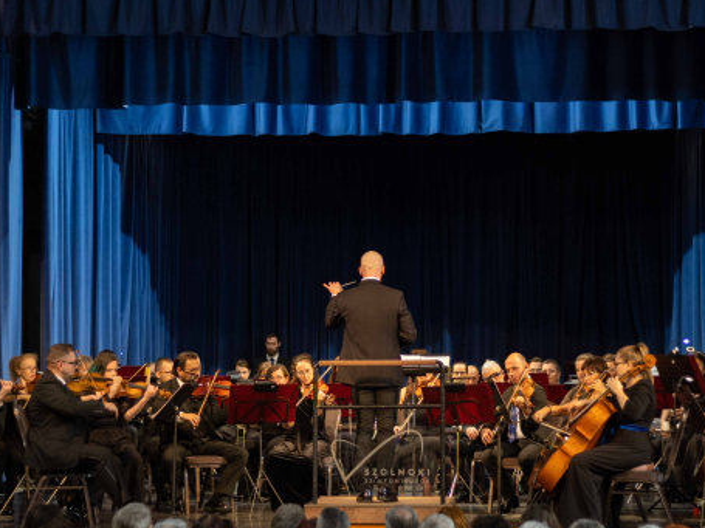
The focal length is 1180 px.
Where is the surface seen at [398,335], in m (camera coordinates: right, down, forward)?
(0.31, 0.47, 7.78)

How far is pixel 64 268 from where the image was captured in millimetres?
13770

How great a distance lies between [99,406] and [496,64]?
4.79 m

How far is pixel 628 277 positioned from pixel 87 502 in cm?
1011

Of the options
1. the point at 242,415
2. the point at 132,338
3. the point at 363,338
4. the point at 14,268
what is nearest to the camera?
the point at 363,338

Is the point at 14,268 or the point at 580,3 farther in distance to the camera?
the point at 14,268

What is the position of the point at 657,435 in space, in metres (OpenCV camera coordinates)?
(2.62, 1.48, 10.12)

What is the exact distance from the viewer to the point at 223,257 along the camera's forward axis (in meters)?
16.8

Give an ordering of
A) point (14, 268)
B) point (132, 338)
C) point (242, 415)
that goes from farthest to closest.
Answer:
1. point (132, 338)
2. point (14, 268)
3. point (242, 415)

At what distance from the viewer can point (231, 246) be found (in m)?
16.9

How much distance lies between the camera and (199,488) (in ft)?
30.1

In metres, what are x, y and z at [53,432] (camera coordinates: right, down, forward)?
(-2.04, 1.15, 8.02)

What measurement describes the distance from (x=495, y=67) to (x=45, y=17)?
3.88 meters

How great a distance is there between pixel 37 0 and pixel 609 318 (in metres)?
9.53

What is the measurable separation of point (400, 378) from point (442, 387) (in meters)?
0.47

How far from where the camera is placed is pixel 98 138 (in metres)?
14.9

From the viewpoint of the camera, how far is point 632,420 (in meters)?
7.67

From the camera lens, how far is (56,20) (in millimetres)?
9352

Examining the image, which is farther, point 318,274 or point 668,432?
point 318,274

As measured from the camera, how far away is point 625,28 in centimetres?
925

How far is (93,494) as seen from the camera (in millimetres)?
8937

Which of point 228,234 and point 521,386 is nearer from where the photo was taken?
point 521,386

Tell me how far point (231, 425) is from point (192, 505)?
0.71 m
